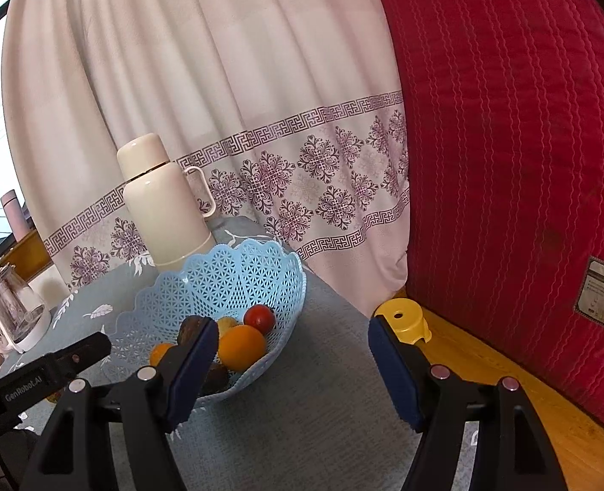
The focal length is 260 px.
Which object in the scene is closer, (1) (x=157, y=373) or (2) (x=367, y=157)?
(1) (x=157, y=373)

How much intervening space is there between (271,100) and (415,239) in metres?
0.787

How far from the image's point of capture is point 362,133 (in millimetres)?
799

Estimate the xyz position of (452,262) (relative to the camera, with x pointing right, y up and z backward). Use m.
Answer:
(0.582, -0.063, -0.893)

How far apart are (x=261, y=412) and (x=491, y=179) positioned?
858 millimetres

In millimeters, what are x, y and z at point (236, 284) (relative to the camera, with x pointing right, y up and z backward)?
(-78, -46, -303)

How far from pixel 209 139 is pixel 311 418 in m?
0.673

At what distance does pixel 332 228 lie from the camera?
84.5 centimetres

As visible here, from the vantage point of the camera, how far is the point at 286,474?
0.111 meters

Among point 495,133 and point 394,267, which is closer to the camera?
point 495,133

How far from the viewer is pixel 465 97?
62.1 centimetres

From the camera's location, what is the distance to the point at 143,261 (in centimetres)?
51.5

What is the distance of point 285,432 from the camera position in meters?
0.141

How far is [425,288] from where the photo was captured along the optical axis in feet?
3.483

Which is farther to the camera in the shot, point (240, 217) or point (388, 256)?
point (388, 256)

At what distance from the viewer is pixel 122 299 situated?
387 millimetres

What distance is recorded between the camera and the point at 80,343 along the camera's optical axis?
0.390 ft

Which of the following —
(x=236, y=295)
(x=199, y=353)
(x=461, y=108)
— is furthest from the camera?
(x=461, y=108)

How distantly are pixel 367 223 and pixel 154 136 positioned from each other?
29.09 inches

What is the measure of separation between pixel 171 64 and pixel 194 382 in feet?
2.437

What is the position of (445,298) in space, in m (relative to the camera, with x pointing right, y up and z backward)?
(0.604, -0.220, -0.969)

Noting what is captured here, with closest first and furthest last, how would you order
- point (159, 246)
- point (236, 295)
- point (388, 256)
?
point (236, 295) < point (159, 246) < point (388, 256)

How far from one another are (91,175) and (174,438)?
64.9 cm
